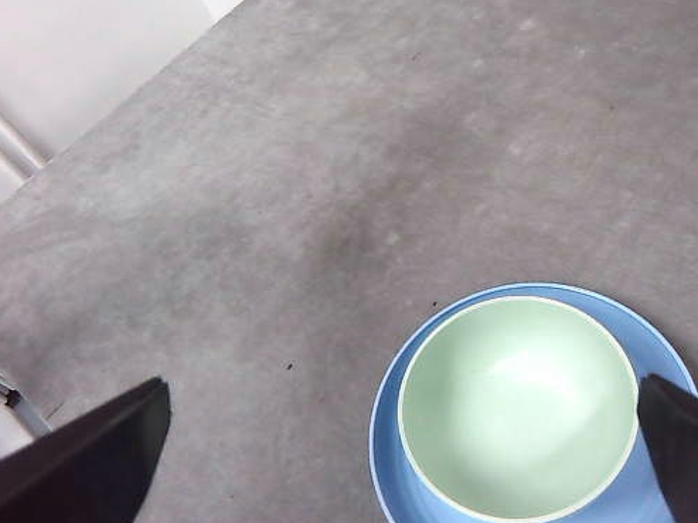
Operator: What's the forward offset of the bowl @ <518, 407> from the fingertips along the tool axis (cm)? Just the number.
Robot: 24.2
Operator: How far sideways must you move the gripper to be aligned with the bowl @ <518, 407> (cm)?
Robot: 7.4 right
